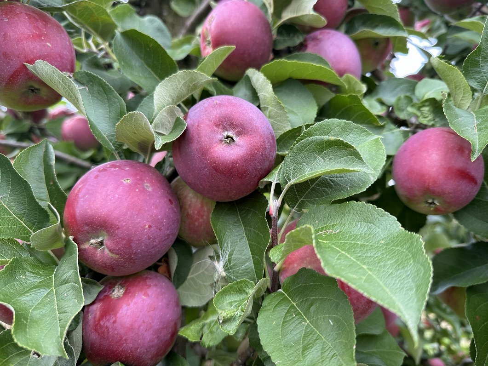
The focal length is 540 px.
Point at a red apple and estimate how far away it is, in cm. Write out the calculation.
Location: (121, 216)
Opposite edges: (85, 263), (157, 172)
Span in the image = √((157 − 85)² + (263 − 172)²) = 116 px
Real span ≈ 7.5 cm
Depth = focal length × real span / span in the image = 540 × 7.5 / 116 = 34.9 cm
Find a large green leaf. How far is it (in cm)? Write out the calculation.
Location: (372, 247)
Opposite edges: (315, 207), (424, 303)
Span in the image = √((424 − 315)² + (303 − 207)²) = 145 px
Real span ≈ 7.8 cm
Depth = focal length × real span / span in the image = 540 × 7.8 / 145 = 29.0 cm
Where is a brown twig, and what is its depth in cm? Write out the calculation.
Location: (272, 245)
Opposite edges: (272, 203), (273, 291)
Span in the image = √((273 − 272)² + (291 − 203)²) = 88 px
Real span ≈ 5.6 cm
Depth = focal length × real span / span in the image = 540 × 5.6 / 88 = 34.4 cm
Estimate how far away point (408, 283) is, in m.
0.276
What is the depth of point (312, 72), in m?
0.418
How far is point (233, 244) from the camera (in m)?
0.364
